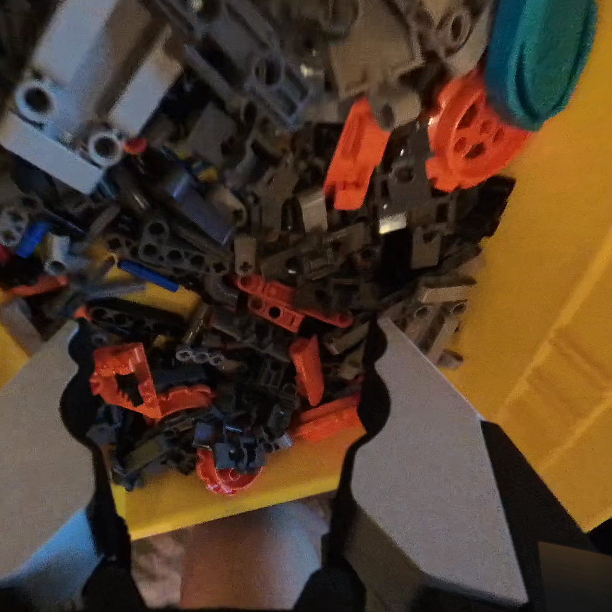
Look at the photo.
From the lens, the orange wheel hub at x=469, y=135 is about 5.8 inches away.
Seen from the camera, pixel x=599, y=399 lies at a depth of 6.3 inches.
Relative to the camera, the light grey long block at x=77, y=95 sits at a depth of 3.5 inches.
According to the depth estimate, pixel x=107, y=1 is 3.2 inches from the camera.
